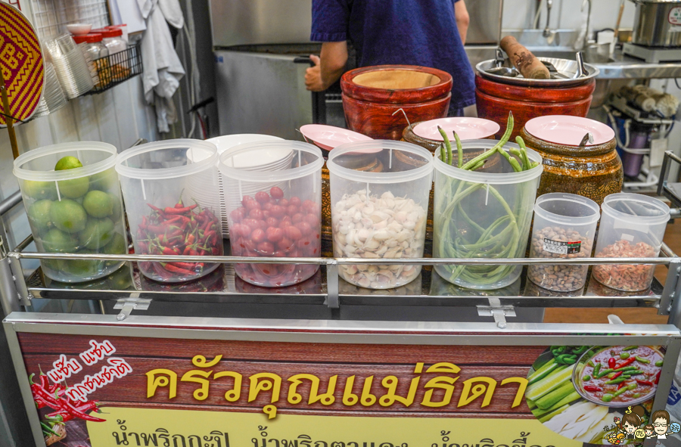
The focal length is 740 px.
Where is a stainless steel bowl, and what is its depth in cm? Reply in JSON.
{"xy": [555, 82], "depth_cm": 120.8}
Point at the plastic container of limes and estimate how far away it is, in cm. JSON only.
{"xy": [73, 206], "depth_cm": 103.8}
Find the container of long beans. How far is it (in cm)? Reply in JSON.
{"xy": [484, 207], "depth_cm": 100.8}
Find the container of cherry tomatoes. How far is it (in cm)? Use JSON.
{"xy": [274, 209], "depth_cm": 101.8}
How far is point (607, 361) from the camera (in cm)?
103.2
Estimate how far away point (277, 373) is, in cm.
106.2
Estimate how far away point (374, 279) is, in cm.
105.3
